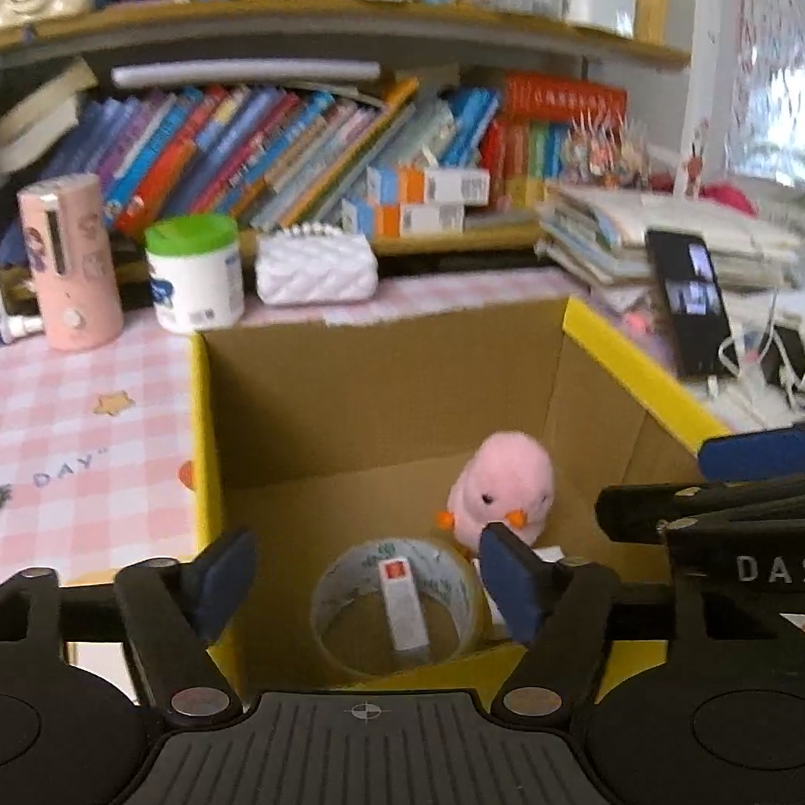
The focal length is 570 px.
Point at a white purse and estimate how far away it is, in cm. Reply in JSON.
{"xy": [317, 266], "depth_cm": 56.5}
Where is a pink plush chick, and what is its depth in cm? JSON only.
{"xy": [499, 491], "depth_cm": 27.0}
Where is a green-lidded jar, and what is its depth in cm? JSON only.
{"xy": [193, 275], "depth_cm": 50.1}
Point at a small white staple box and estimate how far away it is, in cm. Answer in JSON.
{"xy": [405, 604], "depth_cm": 25.8}
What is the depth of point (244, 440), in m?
0.344
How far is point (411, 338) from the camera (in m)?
0.336
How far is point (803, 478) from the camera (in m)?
0.108
